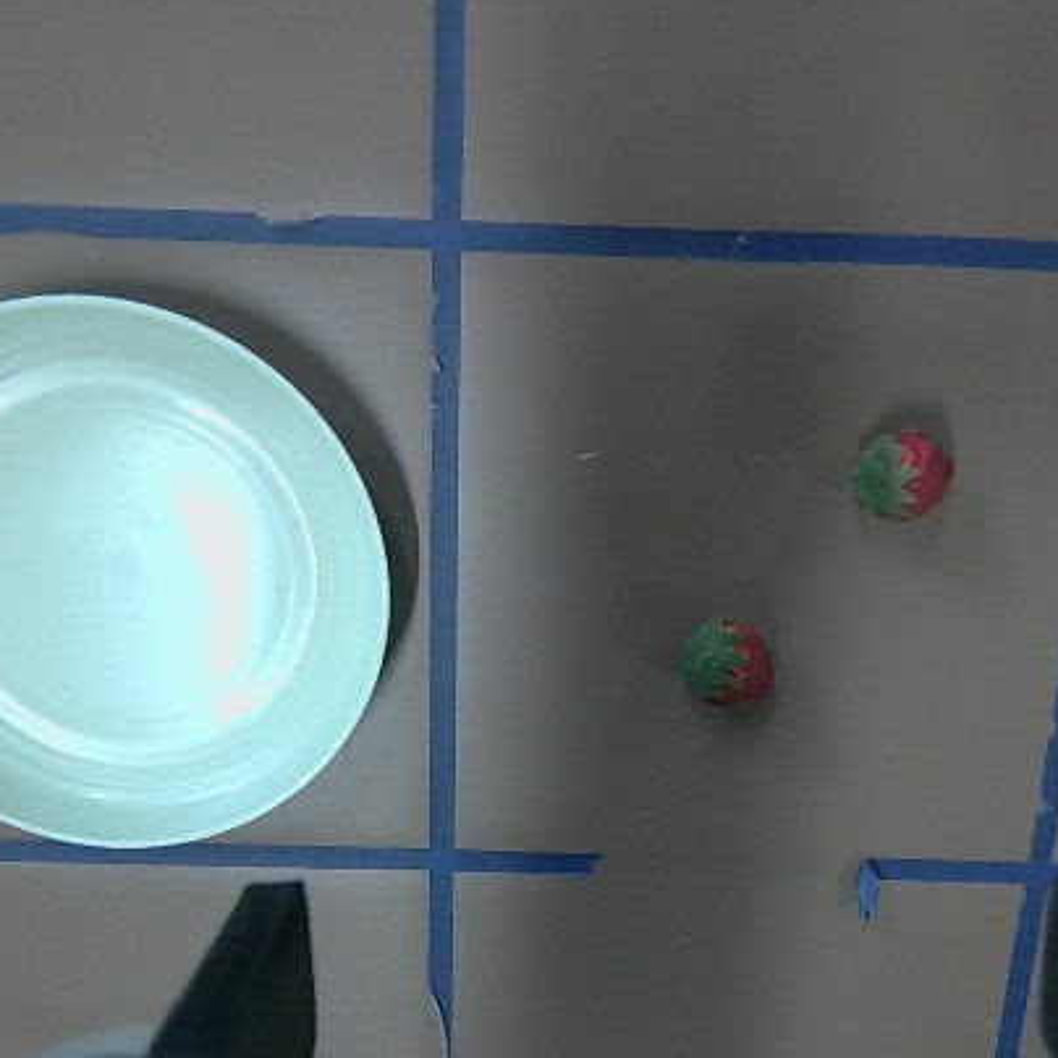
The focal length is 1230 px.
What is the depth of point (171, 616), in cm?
44.5
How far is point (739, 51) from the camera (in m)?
0.40
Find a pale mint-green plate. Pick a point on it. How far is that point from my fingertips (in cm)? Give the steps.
Where the fingertips would meet: at (675, 911), depth ≈ 15.9 cm
Pale mint-green plate: at (98, 553), depth ≈ 43.8 cm
Ahead = object depth - fingertip depth = 43.8 - 15.9 = 27.9 cm
Right of the fingertips ≈ -18.6 cm
Down from the fingertips ≈ -6.0 cm
Total distance = sqrt(ahead^2 + right^2 + down^2) = sqrt(27.9^2 + (-18.6)^2 + (-6.0)^2) = 34.1 cm
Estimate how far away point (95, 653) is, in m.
0.45
